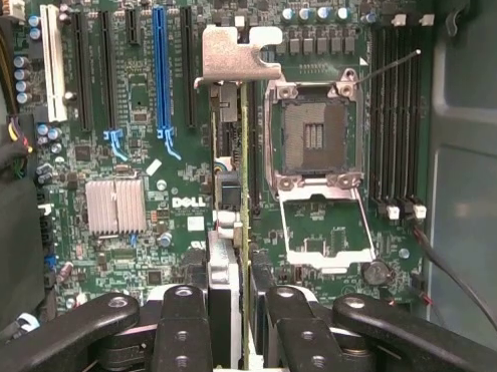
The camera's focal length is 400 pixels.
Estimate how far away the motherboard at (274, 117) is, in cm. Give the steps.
True span ≈ 30.2 cm
Opposite edges: (37, 126), (427, 112)
Span in the image = √((427 - 37)² + (126 - 112)²) = 390 px
Depth = focal length · true span / span in the image = 400 · 30.2 / 390 = 31.0 cm
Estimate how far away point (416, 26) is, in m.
0.295
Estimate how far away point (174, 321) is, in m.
0.092
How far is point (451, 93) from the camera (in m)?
0.287
